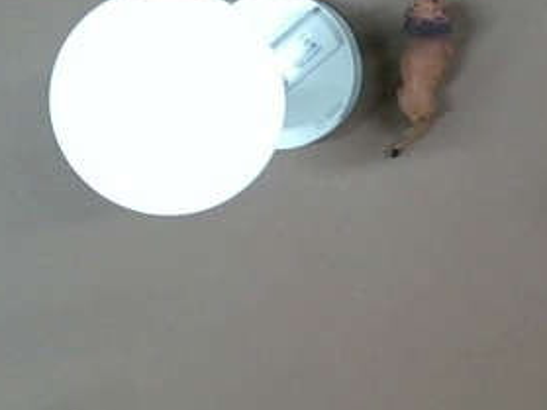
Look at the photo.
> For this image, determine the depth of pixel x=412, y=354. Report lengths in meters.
roughly 0.619 metres
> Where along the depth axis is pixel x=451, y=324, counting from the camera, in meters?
roughly 0.605 metres
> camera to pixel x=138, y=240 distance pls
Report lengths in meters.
roughly 0.666 metres
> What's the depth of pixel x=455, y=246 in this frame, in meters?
roughly 0.591 metres
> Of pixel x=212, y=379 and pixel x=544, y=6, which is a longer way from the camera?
pixel x=212, y=379
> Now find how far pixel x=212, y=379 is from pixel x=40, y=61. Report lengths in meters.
roughly 0.303 metres
